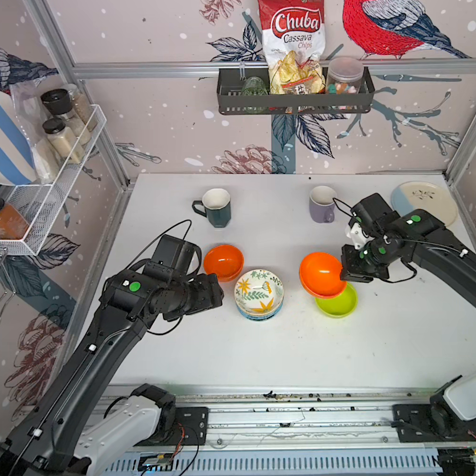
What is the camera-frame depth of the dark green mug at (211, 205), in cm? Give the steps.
True size ≈ 10.7 cm
Edge pixels: (211, 187), (211, 223)
Apparent size = 223 − 187 = 36 px
Focal length ≈ 340 px
Depth = focal length × true size ÷ apparent size = 340 × 10.7 ÷ 36 = 101.1 cm
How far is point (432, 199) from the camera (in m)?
1.162
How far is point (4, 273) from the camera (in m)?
0.746
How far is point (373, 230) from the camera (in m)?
0.659
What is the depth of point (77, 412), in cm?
41.3
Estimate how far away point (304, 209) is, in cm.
116.3
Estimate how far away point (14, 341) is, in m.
0.775
